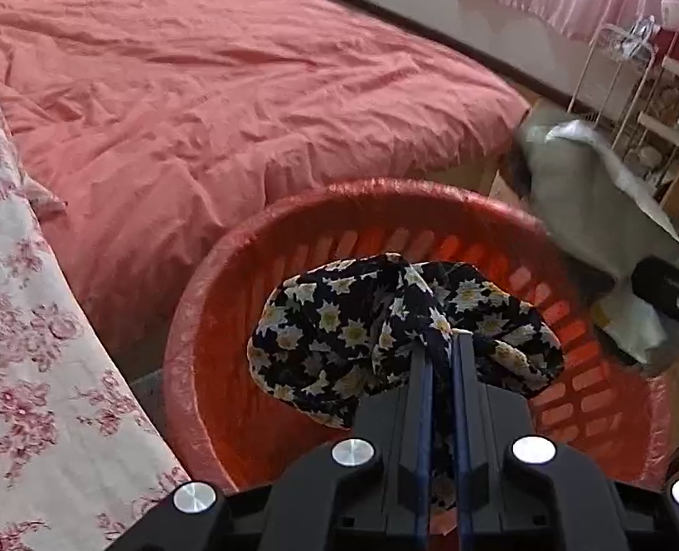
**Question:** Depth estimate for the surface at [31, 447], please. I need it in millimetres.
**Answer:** 184 mm.

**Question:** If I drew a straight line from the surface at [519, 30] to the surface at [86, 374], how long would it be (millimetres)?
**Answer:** 2549 mm.

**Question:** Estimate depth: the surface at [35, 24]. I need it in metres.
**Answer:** 1.148 m.

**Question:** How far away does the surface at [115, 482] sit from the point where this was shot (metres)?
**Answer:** 0.182 m.

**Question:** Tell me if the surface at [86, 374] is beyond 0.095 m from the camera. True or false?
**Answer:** True.

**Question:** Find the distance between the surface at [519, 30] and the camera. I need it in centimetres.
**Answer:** 220.3 cm.

